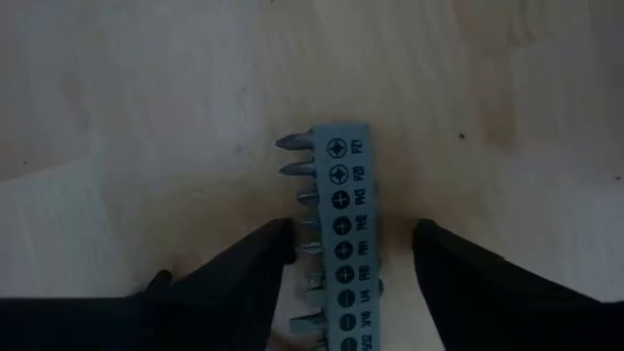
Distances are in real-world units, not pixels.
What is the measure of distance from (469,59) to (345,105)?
4.1cm

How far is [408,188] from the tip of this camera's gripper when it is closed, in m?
0.025

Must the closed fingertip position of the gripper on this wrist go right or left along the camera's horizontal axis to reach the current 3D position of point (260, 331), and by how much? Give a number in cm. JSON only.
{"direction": "left", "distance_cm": 2.5}

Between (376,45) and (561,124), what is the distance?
0.064 metres

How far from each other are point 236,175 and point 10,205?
0.070m

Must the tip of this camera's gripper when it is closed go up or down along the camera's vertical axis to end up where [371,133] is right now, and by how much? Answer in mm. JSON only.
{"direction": "up", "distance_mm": 32}

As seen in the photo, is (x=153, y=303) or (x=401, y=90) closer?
(x=153, y=303)

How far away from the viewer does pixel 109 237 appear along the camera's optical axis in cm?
9.8

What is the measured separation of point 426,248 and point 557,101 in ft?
0.206

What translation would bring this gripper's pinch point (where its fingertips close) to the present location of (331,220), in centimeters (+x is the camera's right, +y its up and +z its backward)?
(-0.6, 0.6, 2.0)

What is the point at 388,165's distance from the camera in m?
0.099

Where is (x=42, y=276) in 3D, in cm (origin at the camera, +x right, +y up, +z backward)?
(-8.6, -3.1, -9.9)

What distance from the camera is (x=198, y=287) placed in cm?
6.2

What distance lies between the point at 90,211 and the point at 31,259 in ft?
0.080

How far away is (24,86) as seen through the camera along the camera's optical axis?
0.094 metres

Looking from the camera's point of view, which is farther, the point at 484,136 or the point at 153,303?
the point at 484,136

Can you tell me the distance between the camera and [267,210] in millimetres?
99

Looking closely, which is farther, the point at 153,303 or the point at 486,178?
the point at 486,178

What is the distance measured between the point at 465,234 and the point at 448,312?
1.19 inches

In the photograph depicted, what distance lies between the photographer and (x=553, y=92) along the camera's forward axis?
9.9 centimetres

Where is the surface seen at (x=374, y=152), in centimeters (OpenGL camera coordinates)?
(1.8, 0.8, -9.9)

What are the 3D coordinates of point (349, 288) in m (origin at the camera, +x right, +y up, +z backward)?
(0.010, -0.032, -0.091)

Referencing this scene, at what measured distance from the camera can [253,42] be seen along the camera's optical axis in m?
0.095

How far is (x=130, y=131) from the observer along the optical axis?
9.6cm

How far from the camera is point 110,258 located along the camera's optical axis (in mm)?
99
